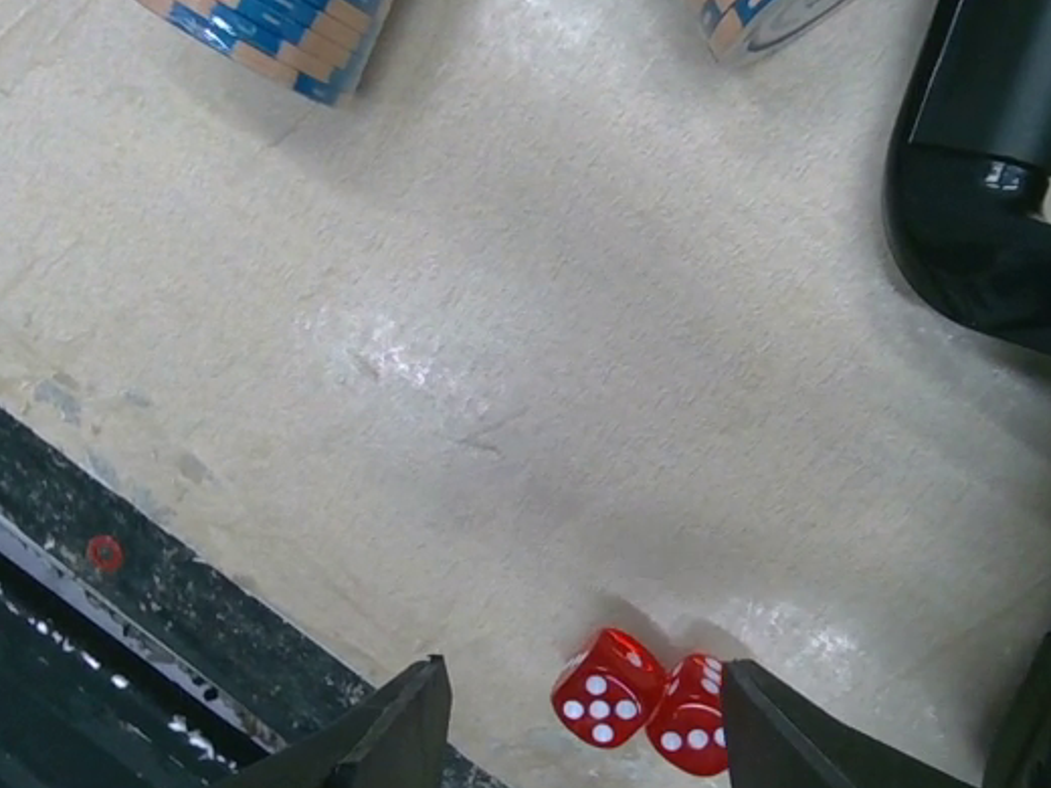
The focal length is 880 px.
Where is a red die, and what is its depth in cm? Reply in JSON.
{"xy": [609, 687], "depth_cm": 17.4}
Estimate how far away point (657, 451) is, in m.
0.18
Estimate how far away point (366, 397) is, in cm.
18.7
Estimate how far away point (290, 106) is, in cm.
17.4
